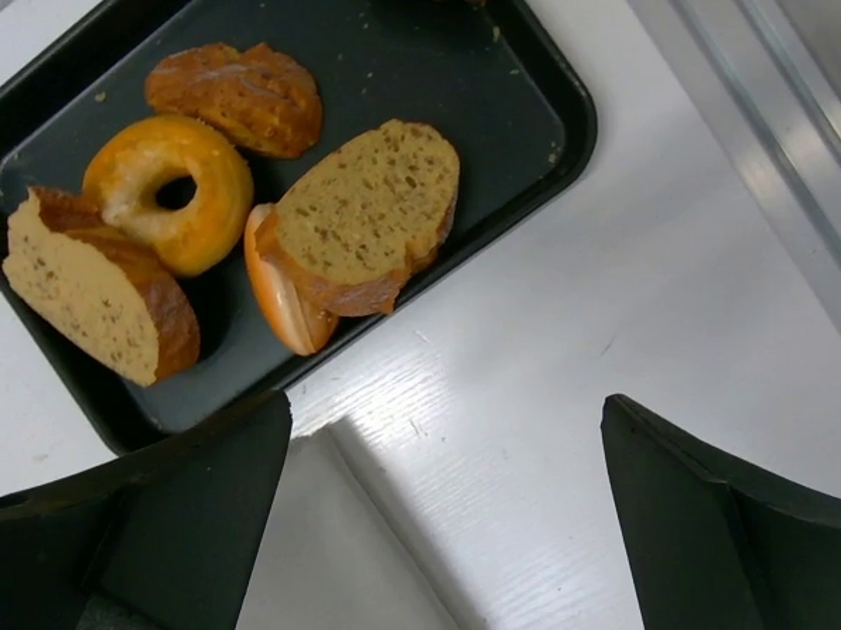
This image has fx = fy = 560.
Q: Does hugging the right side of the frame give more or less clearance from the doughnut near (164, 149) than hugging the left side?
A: More
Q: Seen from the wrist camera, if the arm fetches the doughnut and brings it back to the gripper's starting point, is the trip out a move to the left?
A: Yes
